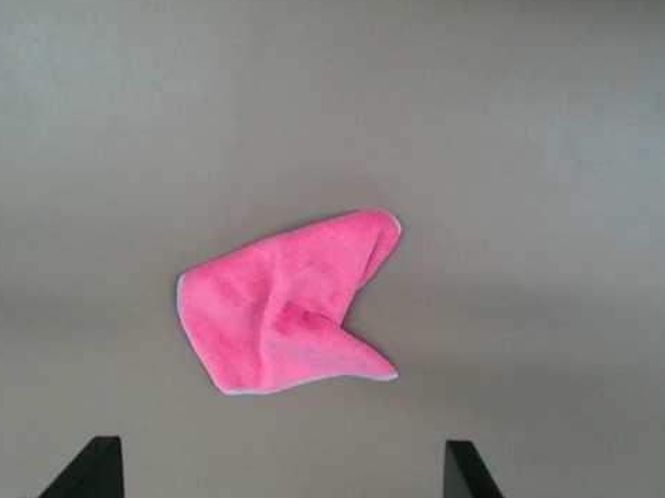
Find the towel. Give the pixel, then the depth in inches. (290, 311), 20.4 inches
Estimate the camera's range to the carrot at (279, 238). not visible
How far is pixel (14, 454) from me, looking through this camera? about 21.5 inches
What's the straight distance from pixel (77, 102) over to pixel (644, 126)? about 20.7 inches
